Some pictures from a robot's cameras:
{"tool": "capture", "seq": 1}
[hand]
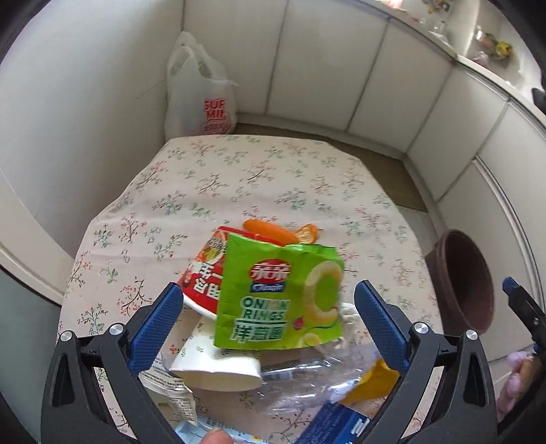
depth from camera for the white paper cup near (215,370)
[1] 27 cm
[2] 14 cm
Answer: 2
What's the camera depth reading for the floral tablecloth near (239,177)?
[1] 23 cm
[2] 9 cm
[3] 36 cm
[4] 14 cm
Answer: 3
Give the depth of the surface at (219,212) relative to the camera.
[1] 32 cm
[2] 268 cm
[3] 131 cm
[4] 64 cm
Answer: 1
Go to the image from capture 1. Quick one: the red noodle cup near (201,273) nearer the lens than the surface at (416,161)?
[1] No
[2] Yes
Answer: 2
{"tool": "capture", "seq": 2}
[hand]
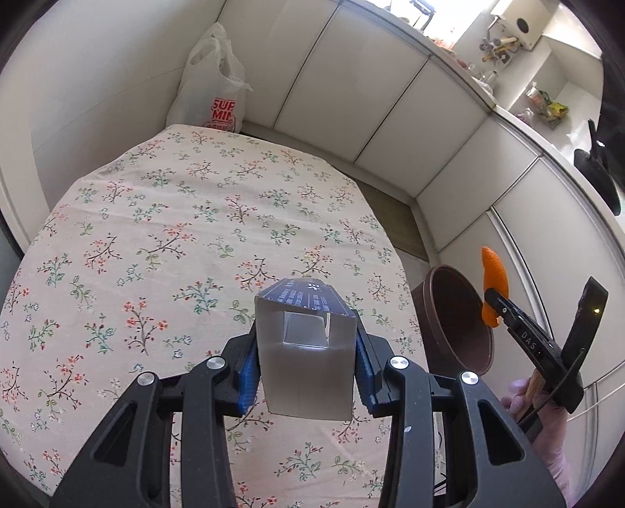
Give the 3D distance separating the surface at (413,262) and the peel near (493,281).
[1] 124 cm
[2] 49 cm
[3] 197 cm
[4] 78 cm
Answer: 4
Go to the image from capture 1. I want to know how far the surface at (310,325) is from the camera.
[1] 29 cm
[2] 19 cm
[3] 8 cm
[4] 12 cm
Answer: 2
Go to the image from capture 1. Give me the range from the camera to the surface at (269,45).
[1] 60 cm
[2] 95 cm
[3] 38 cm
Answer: 1
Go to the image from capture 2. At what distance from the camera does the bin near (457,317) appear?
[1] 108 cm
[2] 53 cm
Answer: 2
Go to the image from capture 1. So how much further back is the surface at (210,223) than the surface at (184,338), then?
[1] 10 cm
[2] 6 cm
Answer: 1
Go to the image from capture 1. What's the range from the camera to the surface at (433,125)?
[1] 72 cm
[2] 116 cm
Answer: 1
